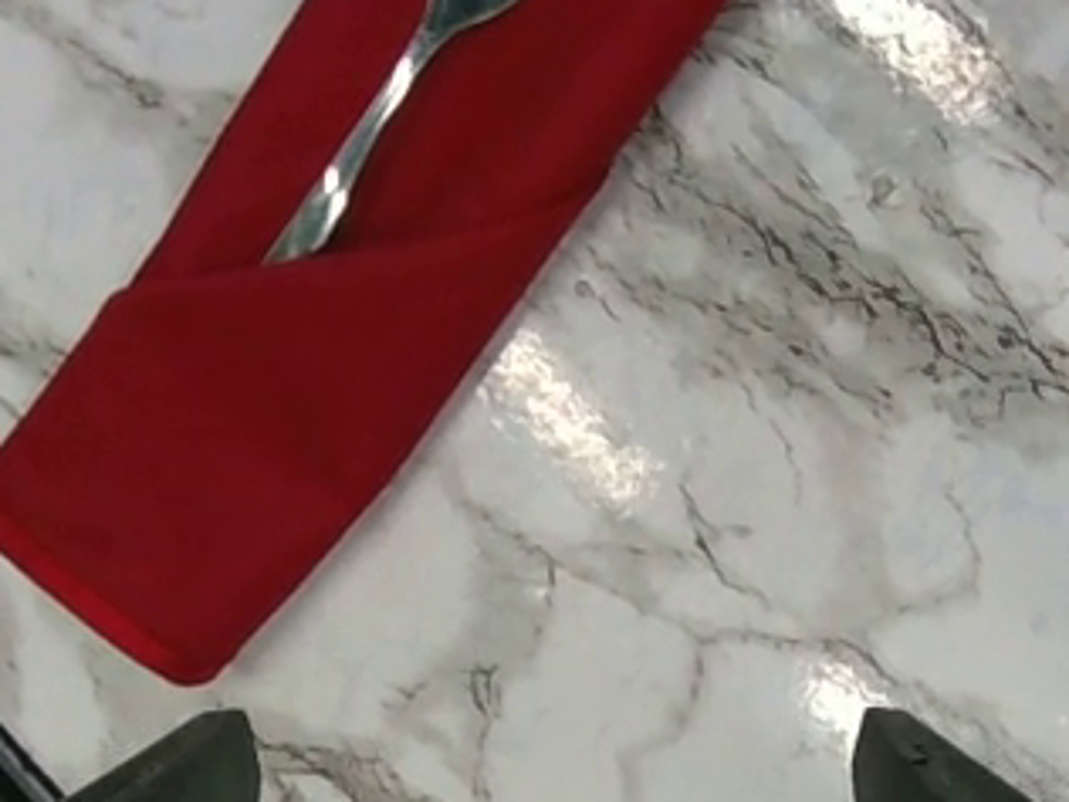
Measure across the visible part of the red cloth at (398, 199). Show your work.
Real size ≈ 8.1 cm
Edges: (247, 94), (522, 285)
Size in the image = √((522 − 247)² + (285 − 94)²) = 335 px
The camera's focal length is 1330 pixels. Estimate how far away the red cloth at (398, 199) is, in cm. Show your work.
Distance from the camera = focal length × real size ÷ size in the image = 1330 × 8.1 ÷ 335 = 32.2 cm
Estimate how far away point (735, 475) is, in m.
0.305
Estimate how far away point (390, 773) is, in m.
0.349
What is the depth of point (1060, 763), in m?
0.294
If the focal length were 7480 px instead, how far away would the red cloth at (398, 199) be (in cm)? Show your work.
Distance from the camera = focal length × real size ÷ size in the image = 7480 × 8.1 ÷ 335 = 180.9 cm
